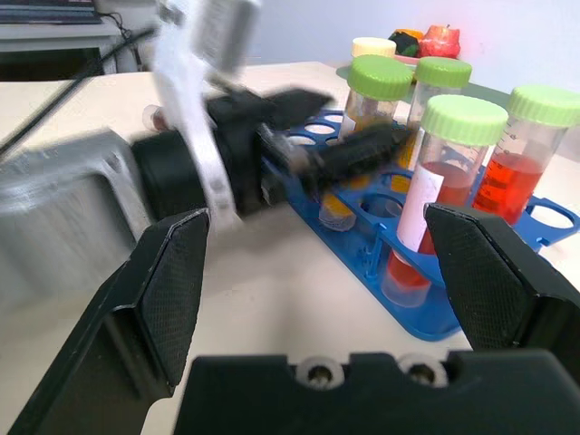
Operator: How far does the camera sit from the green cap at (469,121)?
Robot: 5.9 inches
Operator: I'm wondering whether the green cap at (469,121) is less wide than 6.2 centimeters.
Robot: Yes
